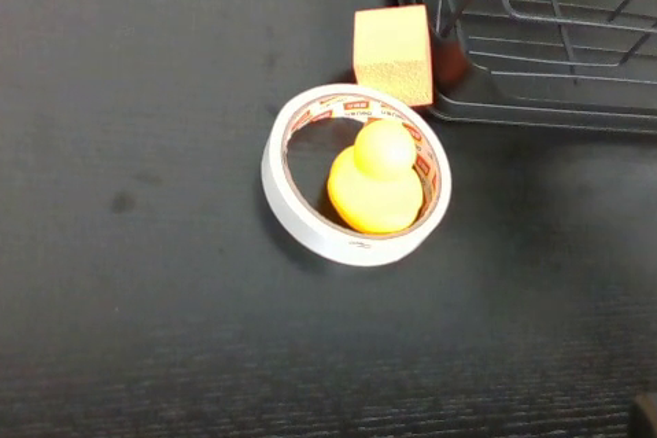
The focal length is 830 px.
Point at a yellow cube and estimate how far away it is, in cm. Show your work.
Position in the image: (392, 35)
Endpoints: (389, 7), (394, 96)
Span in the image = √((394 − 389)² + (96 − 7)²) = 89 px
True span ≈ 4.6 cm
Distance from the camera = focal length × true span ÷ span in the image = 830 × 4.6 ÷ 89 = 42.9 cm
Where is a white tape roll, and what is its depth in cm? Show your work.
Position in the image: (350, 102)
Endpoints: (267, 141), (445, 210)
Span in the image = √((445 − 267)² + (210 − 141)²) = 191 px
True span ≈ 9.4 cm
Distance from the camera = focal length × true span ÷ span in the image = 830 × 9.4 ÷ 191 = 40.8 cm
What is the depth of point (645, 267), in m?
0.462
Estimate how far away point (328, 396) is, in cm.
36.3
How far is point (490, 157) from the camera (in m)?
0.464
